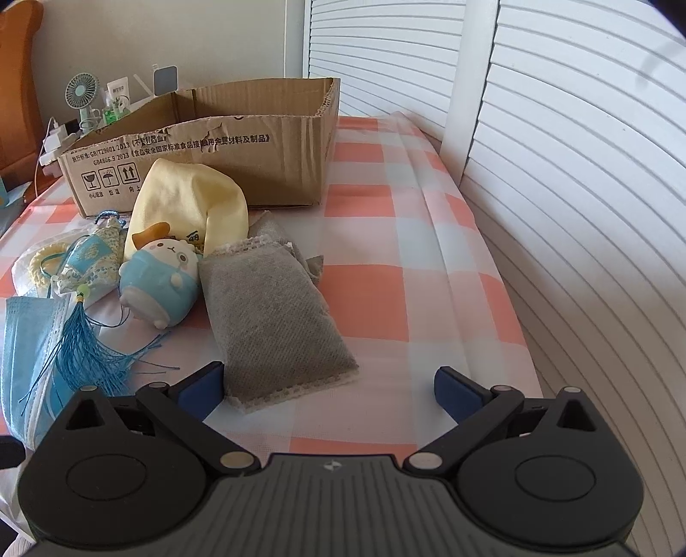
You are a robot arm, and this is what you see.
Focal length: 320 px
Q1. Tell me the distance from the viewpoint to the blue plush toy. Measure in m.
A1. 0.144 metres

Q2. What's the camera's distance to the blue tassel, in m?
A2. 0.163 metres

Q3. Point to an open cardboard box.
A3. (215, 142)

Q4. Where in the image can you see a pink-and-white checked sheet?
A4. (407, 279)

